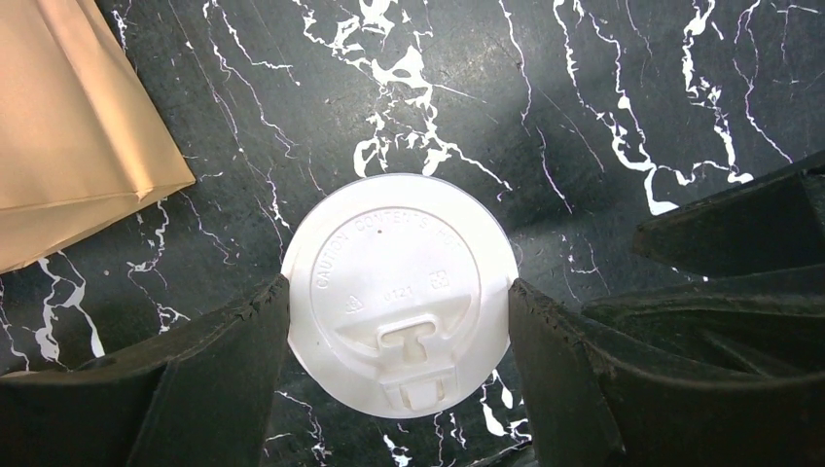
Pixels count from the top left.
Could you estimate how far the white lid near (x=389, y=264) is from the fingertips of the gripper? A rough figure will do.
1 centimeter
